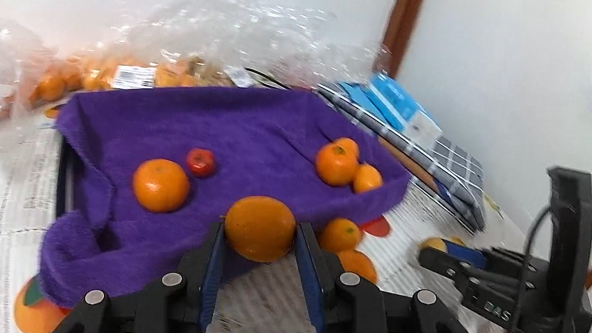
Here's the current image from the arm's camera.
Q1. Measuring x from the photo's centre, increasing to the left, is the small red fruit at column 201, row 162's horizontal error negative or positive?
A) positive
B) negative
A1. A) positive

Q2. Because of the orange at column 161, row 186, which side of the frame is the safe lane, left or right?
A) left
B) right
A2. B) right

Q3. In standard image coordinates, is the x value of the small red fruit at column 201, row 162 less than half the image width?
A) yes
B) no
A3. A) yes

